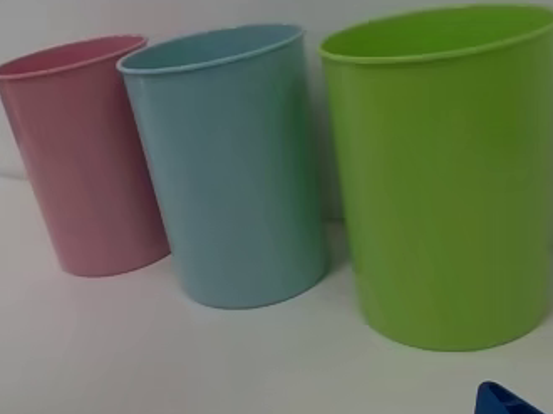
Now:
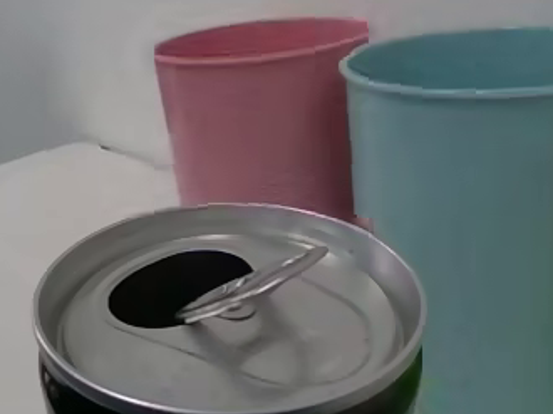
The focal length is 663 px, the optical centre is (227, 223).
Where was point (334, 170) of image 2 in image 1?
[134, 139]
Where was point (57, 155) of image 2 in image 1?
out of view
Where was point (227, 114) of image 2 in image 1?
[51, 110]
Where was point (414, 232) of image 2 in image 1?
[176, 160]
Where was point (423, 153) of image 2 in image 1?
[169, 109]
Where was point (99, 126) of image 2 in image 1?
out of view
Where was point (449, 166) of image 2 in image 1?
[185, 114]
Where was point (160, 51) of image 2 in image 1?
out of view
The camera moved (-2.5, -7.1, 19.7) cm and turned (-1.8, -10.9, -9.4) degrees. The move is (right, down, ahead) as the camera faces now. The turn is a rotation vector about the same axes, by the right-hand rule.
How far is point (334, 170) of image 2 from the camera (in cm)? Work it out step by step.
Match in image 1: (134, 139)
Lens distortion: small
Corrected for the turn = (134, 139) rotated by (1.8, 10.9, 9.4) degrees = (277, 115)
Disparity in x = 277 - 334 = -57 px
Pixels from centre = 277 - 227 = 50 px
Depth = (focal length · move right - pixels from centre · move ahead) / disparity = (663 · (-2.5) - 50 · 19.7) / (-57) = (-1657.5 - 985) / (-57) = -2642.5 / (-57) = 46.4 cm
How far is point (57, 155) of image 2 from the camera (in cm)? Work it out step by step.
Match in image 1: out of view, so can't triangulate
Depth ≈ 105.8 cm
